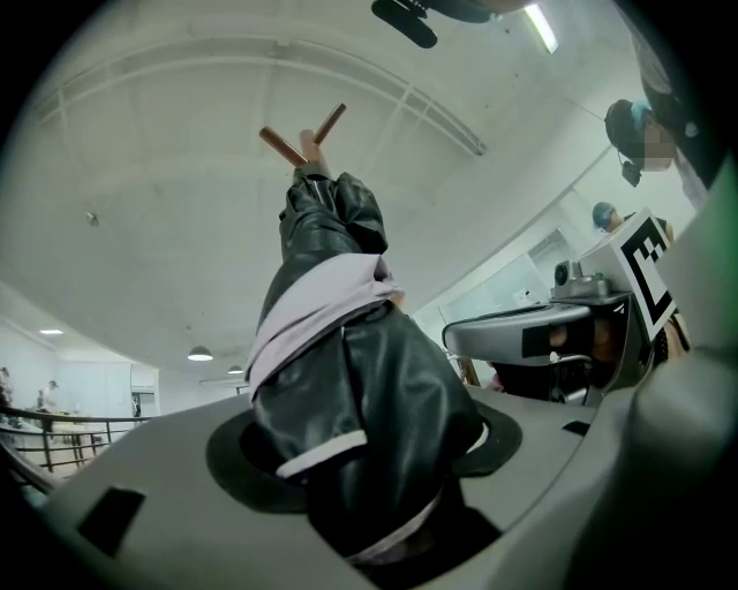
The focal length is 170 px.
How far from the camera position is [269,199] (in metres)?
2.039

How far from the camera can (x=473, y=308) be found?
14.376 ft

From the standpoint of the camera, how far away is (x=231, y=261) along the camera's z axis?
265.8 centimetres

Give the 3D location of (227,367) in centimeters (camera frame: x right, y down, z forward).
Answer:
(-491.4, 248.4, 484.3)

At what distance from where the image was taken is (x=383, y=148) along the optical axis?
6.176ft

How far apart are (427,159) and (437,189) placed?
0.675 meters

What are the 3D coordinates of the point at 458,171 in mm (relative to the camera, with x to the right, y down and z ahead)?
(1509, -2111, 2373)

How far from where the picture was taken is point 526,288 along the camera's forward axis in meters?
3.239

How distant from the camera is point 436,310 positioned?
16.547 feet

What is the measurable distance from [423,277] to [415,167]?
77.59 inches

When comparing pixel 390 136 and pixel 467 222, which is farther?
pixel 467 222

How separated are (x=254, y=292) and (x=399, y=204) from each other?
3.646 m

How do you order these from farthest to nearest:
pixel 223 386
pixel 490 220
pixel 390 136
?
pixel 223 386 → pixel 490 220 → pixel 390 136

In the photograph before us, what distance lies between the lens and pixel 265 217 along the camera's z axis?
7.393 feet

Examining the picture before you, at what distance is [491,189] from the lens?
6.673ft

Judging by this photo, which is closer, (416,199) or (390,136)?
(390,136)

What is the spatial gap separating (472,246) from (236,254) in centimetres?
398.6
